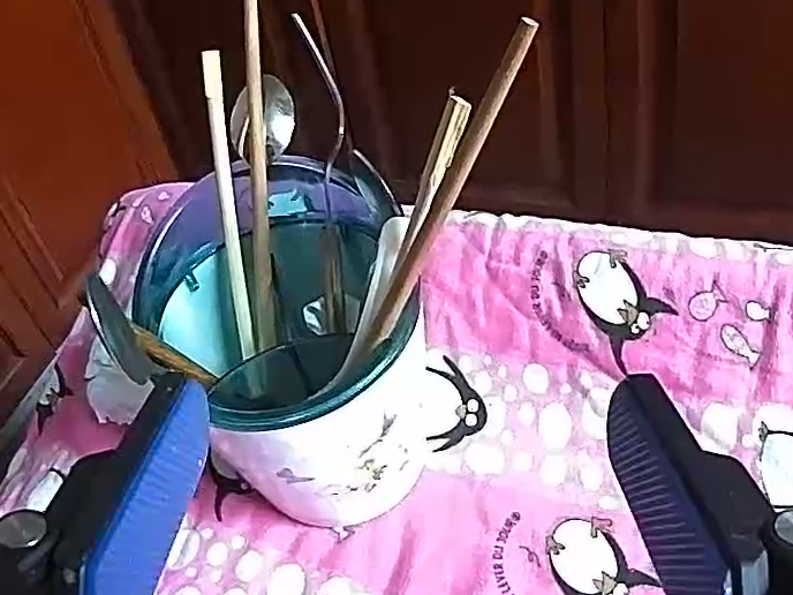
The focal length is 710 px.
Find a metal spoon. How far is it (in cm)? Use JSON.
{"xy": [240, 128], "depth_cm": 31.5}
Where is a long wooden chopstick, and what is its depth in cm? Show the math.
Pixel: (247, 336)
Edge pixels: (209, 49), (245, 357)
Apparent size = √((245 − 209)² + (357 − 49)²) = 310 px
Physical size ≈ 14.4 cm
Distance from the camera = focal length × physical size ÷ apparent size = 710 × 14.4 ÷ 310 = 33.0 cm
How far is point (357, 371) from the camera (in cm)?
26.4
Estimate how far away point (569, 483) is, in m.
0.317
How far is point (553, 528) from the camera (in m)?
0.301
